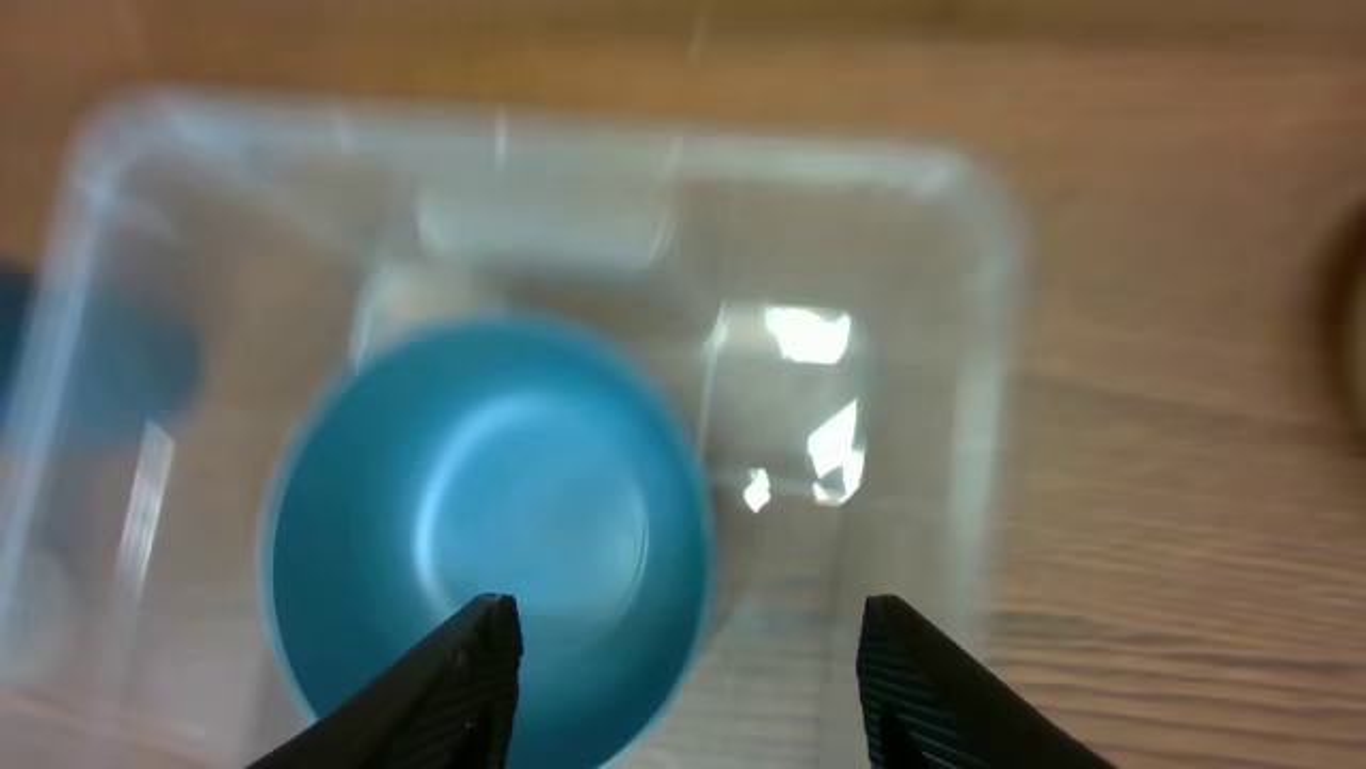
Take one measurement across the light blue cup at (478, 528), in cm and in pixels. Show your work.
Real span ≈ 16.1 cm
Edges: (281, 475), (709, 592)
Apparent span = √((709 − 281)² + (592 − 475)²) = 444 px
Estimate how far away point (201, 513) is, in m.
0.343
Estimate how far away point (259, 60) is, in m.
0.376
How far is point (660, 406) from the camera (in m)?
0.241
